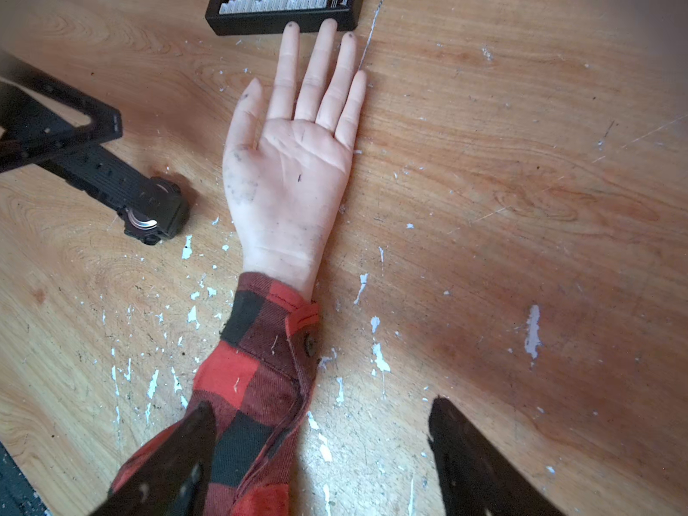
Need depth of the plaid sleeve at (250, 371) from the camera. 156 mm
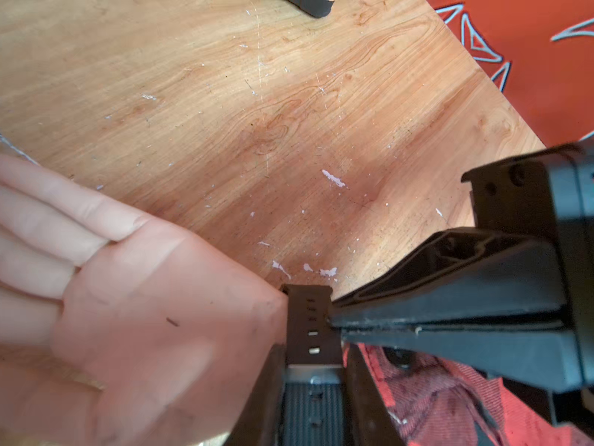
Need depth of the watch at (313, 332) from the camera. 93 mm
